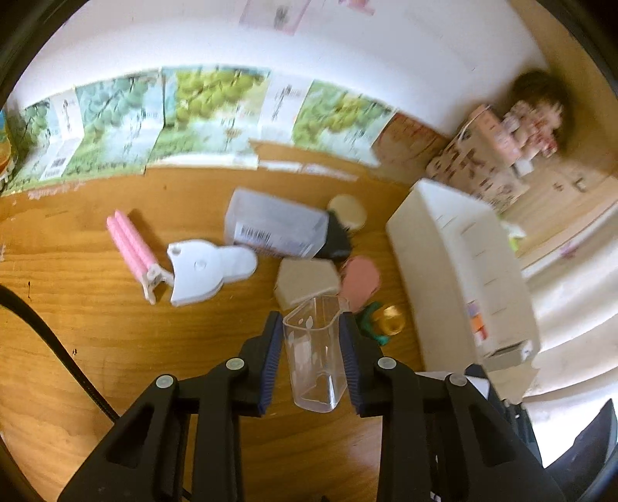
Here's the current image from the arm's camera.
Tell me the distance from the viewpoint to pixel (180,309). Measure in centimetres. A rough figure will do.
Around 18 centimetres.

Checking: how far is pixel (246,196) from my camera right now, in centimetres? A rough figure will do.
19 centimetres from the camera.

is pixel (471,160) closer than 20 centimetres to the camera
No.

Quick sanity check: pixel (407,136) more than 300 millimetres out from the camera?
Yes.

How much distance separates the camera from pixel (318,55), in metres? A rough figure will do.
It's 0.23 metres away.

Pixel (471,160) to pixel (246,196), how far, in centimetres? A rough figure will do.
Roughly 40 centimetres.

